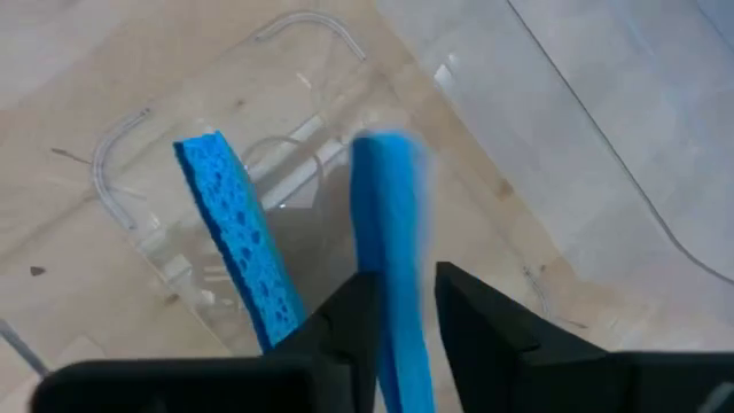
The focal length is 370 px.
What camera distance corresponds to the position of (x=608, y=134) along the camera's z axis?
23.0 centimetres

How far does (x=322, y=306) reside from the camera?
77mm

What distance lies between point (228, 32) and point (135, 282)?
128 millimetres

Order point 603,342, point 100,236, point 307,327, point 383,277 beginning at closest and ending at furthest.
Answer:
1. point 307,327
2. point 383,277
3. point 100,236
4. point 603,342

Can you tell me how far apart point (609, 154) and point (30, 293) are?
313 mm

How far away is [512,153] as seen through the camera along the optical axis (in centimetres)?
21.4

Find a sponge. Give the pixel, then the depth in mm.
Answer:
[392,264], 111 mm

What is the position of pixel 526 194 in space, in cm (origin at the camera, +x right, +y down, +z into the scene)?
(9.1, -0.9, 21.5)

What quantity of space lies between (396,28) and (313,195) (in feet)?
0.338

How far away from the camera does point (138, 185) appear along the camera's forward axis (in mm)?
171

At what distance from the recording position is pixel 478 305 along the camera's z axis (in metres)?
0.076

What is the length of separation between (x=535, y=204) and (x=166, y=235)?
19.6 centimetres

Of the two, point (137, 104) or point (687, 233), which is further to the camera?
point (687, 233)

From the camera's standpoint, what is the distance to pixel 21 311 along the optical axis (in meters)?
0.158

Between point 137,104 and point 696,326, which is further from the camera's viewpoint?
point 696,326

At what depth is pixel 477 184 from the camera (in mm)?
208

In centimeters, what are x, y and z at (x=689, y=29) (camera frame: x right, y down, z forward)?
(21.7, -12.3, 25.0)

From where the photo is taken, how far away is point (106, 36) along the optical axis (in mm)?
171
